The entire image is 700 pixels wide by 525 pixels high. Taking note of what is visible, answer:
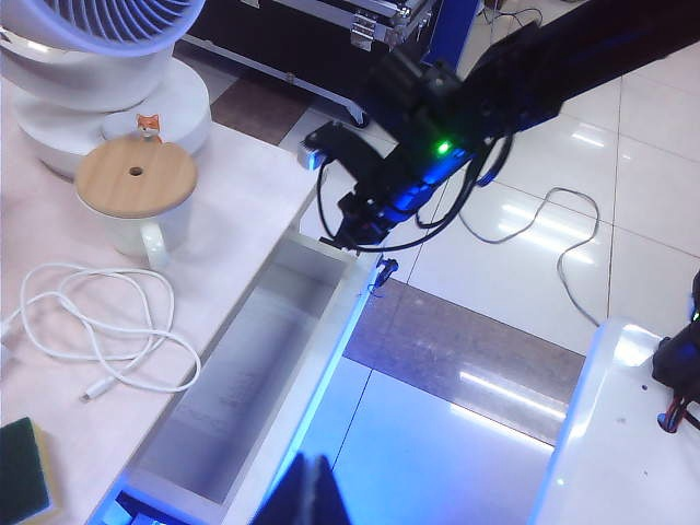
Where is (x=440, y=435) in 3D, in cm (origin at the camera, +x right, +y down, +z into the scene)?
(19.6, 41.9, 121.1)

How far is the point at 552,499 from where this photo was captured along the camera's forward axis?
42.4 centimetres

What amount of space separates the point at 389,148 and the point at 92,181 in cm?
153.0

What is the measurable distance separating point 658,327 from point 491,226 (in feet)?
1.943

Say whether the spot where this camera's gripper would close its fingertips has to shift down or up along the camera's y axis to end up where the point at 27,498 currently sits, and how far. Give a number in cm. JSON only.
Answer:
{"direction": "down", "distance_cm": 12.1}

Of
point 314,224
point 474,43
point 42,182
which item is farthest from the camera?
point 474,43

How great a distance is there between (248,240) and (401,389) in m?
0.839

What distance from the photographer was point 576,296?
1.560 meters

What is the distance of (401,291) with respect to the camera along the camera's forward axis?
57.50 inches

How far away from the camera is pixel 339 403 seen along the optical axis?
3.996 feet

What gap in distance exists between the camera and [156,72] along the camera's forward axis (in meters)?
0.574

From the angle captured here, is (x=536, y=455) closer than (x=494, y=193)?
Yes

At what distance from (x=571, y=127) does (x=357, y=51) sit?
1029mm

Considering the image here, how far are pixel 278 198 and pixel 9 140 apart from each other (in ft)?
1.031

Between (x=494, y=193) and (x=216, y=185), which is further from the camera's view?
(x=494, y=193)

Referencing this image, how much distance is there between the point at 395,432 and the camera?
3.933ft

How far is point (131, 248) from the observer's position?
1.592 feet

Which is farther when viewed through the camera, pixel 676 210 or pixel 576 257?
pixel 676 210

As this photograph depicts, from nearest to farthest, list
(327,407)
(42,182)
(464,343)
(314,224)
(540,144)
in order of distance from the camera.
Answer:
(42,182) → (327,407) → (464,343) → (314,224) → (540,144)

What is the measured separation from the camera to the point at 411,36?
5.703ft

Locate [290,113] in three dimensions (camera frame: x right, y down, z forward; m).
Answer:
(-0.267, -0.582, 1.921)

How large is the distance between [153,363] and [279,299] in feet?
0.888

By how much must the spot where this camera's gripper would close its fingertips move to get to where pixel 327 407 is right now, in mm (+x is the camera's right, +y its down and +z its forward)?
(-68, 311, 1112)

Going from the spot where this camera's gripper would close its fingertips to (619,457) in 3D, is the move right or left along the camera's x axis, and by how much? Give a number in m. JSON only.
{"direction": "right", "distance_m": 0.245}

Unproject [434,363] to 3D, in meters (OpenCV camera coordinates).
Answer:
(0.202, 0.267, 1.328)

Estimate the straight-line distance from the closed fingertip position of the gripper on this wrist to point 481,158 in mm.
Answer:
363

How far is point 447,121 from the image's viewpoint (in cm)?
40.3
